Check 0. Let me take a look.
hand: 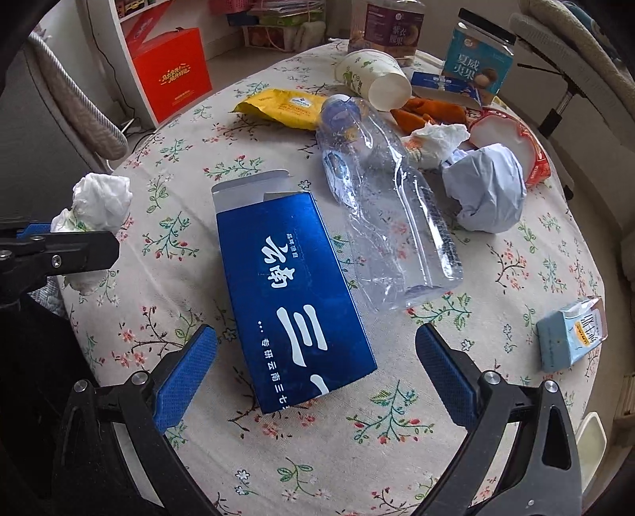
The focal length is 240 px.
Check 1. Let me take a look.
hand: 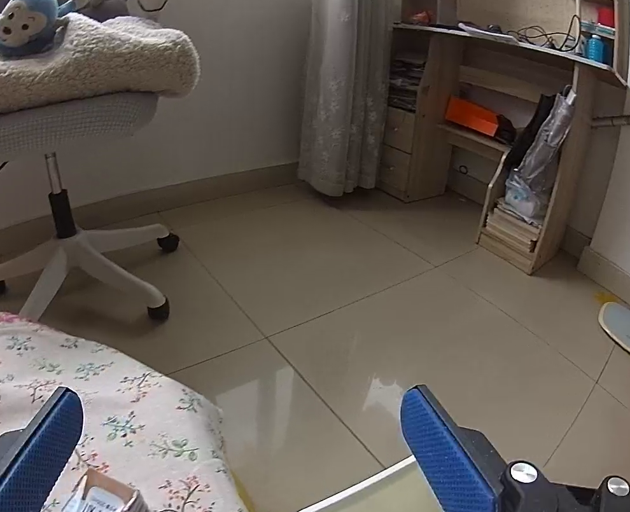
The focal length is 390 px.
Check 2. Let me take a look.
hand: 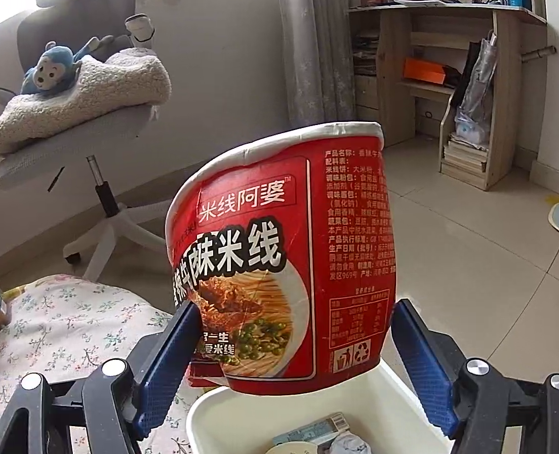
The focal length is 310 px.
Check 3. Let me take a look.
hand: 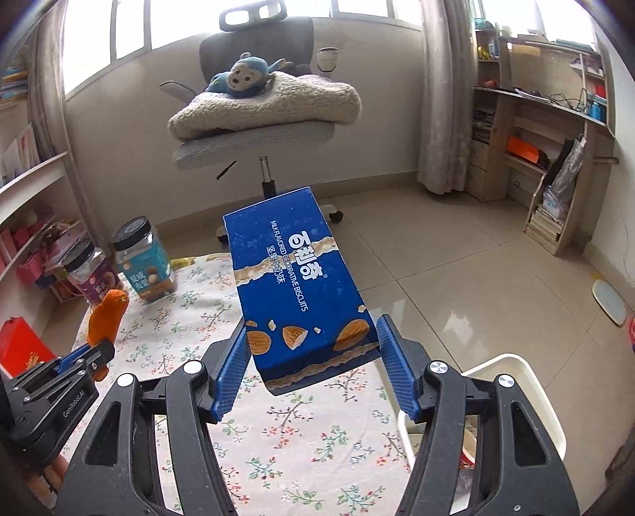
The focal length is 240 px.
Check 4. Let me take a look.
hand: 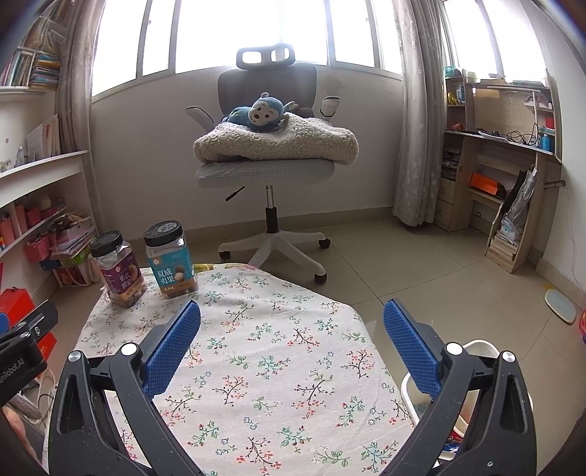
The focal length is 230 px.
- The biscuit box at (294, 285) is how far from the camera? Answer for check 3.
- 11.1 centimeters or so.
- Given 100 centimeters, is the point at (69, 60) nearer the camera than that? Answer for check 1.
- yes
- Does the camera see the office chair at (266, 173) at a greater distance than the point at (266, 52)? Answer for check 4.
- no
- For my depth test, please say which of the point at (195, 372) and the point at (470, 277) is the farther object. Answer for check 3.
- The point at (470, 277) is further.
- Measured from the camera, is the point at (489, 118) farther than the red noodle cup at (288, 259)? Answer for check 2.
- yes
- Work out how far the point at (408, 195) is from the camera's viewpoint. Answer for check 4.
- 128.5 centimeters, roughly.
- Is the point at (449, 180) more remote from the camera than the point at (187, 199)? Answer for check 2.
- yes
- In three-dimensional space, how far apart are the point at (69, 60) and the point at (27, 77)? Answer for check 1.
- Estimated: 7.4 centimeters.
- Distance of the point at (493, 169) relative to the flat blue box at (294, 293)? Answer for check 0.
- My estimate is 15.2 centimeters.
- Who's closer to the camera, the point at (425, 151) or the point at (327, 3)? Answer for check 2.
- The point at (327, 3) is closer.
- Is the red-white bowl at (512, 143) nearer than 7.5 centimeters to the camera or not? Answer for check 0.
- no
